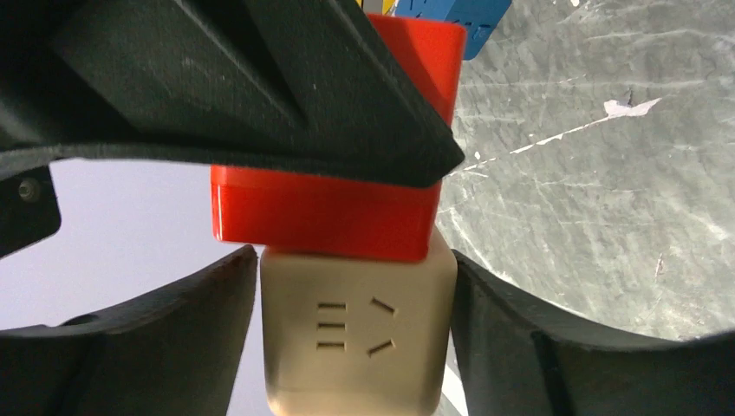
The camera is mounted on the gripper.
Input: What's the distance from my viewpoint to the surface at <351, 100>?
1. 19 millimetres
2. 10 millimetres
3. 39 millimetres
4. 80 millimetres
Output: 4
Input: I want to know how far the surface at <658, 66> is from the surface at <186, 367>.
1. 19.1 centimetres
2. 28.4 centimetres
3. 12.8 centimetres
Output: 2
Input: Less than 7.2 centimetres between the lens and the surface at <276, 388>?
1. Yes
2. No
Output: 2
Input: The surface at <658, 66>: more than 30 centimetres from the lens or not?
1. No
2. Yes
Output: 1
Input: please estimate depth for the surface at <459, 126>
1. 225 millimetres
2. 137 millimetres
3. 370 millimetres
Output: 3
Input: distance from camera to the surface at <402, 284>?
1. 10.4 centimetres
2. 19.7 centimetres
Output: 1
